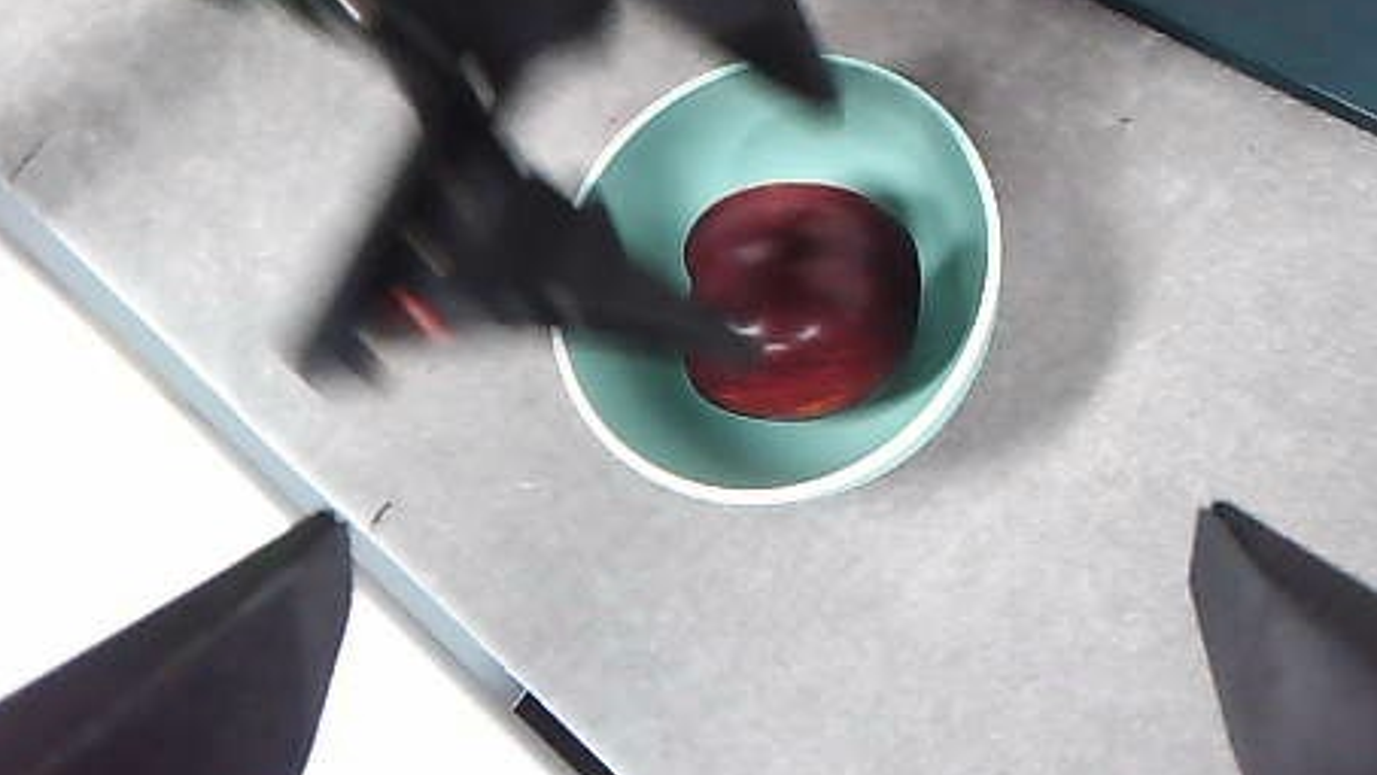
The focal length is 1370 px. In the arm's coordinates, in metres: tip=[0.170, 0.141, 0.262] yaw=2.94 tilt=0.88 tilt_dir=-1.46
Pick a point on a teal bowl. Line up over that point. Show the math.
Teal bowl: at (724, 135)
Going straight down, the gripper lands at: (1121, 771)
Gap right in the image ~ -0.084 m
Gap up in the image ~ 0.161 m
Image right, in the arm's axes = (cos(yaw), sin(yaw)) = (cos(2.94), sin(2.94)) = (-0.980, 0.200)
Image up, in the arm's axes = (-sin(yaw), cos(yaw)) = (-0.200, -0.980)
Move = gap right * image right + gap up * image up = -0.084 * (-0.980, 0.200) + 0.161 * (-0.200, -0.980) = (0.050, -0.175) m
Target = tip + move = (0.170, 0.141) + (0.050, -0.175) = (0.220, -0.034) m
Length of the move = sqrt(0.050**2 + (-0.175)**2) = 0.182 m
Lined up before the move (within 0.02 m)? 0.182 >= 0.02, so no
